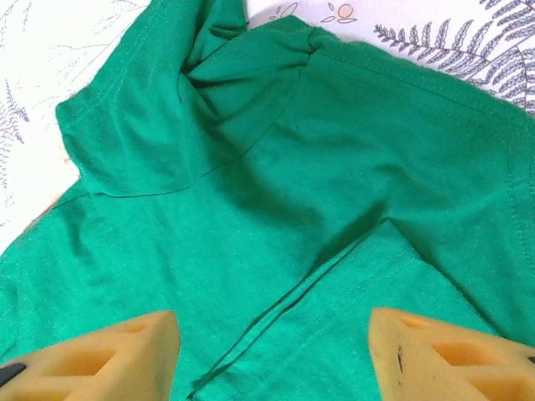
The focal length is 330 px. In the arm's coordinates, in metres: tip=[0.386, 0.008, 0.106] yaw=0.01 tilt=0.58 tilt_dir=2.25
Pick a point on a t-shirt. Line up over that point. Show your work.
T-shirt: pixel (287, 180)
Where the gripper would land: (334, 267)
Gap right in the image ≈ -0.027 m
Gap up in the image ≈ 0.048 m
Image right, in the arm's axes = (cos(yaw), sin(yaw)) = (cos(0.01), sin(0.01)) = (1.000, 0.010)
Image up, in the arm's axes = (-sin(yaw), cos(yaw)) = (-0.010, 1.000)
Move = gap right × image right + gap up × image up = -0.027 × (1.000, 0.010) + 0.048 × (-0.010, 1.000) = (-0.027, 0.048) m
Goal = tip + move = (0.386, 0.008) + (-0.027, 0.048) = (0.359, 0.056) m
Length of the move = √((-0.027)² + 0.048²) = 0.055 m
Lined up before moving (within 0.02 m)? 0.055 ≥ 0.02, so no
